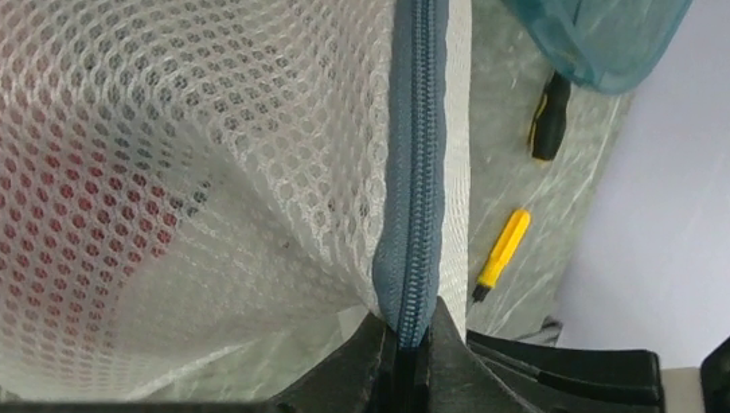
| nearest pick (the blue-grey zipper at (417, 137), the spot at (690, 166)) | the blue-grey zipper at (417, 137) |
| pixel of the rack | can't see any rack |
